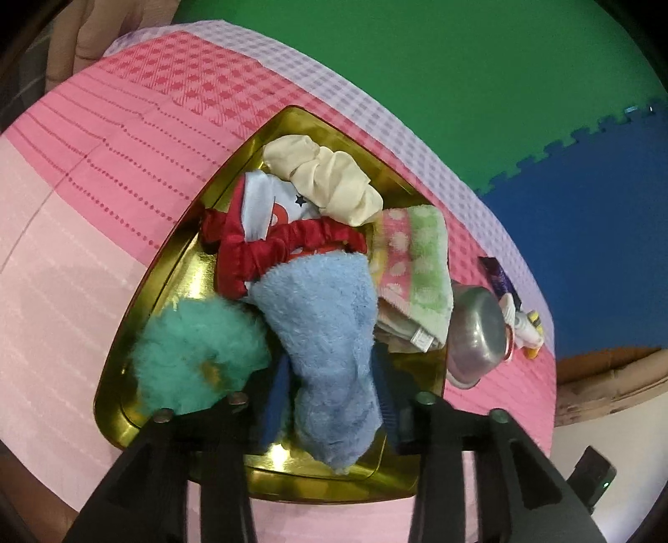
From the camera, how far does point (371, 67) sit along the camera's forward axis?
31.7 centimetres

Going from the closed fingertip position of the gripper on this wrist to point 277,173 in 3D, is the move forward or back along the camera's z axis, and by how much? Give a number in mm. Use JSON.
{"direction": "forward", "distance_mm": 30}

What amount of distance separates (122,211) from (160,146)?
0.064 meters

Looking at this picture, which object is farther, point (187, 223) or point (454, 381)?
point (454, 381)

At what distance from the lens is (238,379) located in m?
0.112

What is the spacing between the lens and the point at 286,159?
155 mm

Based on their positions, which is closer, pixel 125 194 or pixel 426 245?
pixel 125 194

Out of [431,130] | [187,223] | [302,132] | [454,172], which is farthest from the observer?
[454,172]

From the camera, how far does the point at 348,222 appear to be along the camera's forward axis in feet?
0.519

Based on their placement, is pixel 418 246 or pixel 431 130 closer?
pixel 418 246

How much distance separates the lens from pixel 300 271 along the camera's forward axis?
108mm

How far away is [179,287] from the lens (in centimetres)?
12.9

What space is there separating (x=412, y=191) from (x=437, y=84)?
11.37 inches

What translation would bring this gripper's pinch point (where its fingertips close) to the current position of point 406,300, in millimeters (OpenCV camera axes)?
(45, -24, 22)

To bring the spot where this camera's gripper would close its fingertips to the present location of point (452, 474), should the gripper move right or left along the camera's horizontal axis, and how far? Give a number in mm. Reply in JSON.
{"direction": "right", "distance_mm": 29}

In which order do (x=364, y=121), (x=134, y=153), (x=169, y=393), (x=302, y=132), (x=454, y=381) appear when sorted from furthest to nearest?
(x=364, y=121)
(x=454, y=381)
(x=302, y=132)
(x=134, y=153)
(x=169, y=393)

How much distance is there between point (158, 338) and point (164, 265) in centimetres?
3.4

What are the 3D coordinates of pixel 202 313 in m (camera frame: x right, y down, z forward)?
(-0.060, 0.014, 0.108)

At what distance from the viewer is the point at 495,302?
254 millimetres

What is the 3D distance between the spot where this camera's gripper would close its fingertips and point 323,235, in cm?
7.4

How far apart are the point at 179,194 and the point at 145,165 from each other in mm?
41

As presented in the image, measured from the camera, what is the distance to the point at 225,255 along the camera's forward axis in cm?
11.2

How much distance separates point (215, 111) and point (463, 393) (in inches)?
15.09

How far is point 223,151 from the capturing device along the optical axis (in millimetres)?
175

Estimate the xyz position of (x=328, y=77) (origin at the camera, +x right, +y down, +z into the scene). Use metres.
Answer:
(-0.006, -0.332, 0.316)

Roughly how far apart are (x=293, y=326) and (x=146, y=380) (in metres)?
0.070

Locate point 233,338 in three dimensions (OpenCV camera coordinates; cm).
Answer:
(-4.7, 2.6, 11.3)
